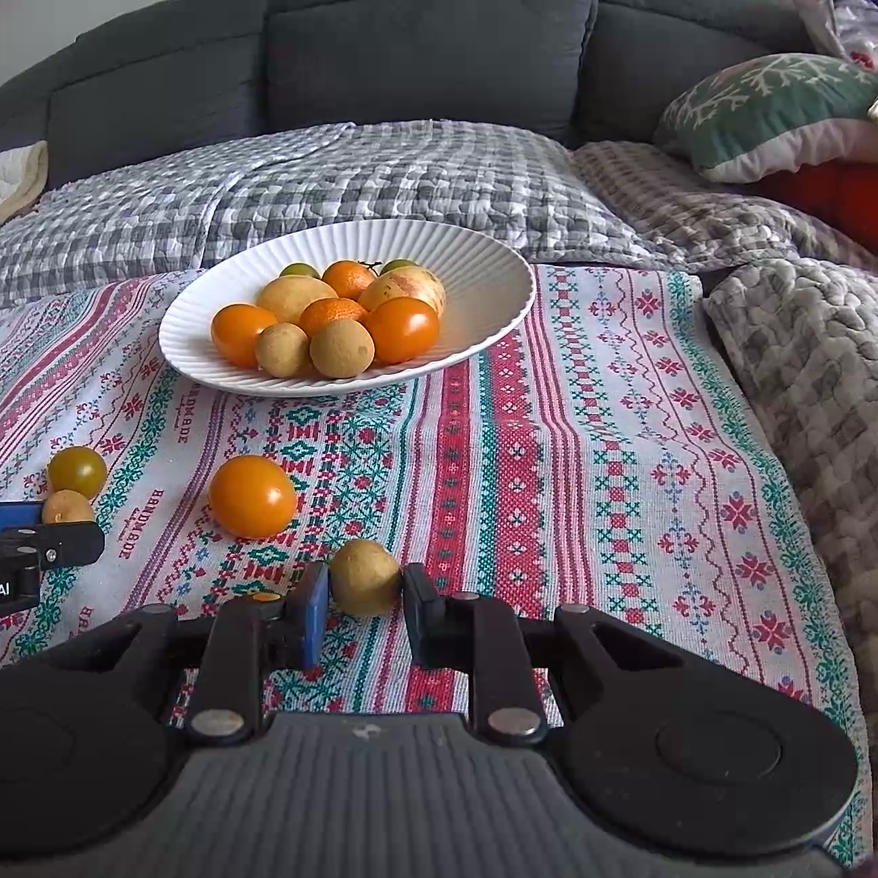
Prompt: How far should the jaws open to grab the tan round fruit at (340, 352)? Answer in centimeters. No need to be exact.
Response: about 3 cm

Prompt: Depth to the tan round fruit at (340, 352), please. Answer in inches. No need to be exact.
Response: about 8 in

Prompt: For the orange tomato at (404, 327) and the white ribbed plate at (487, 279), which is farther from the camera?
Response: the white ribbed plate

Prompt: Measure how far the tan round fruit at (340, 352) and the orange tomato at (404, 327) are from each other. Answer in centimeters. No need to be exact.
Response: about 3 cm

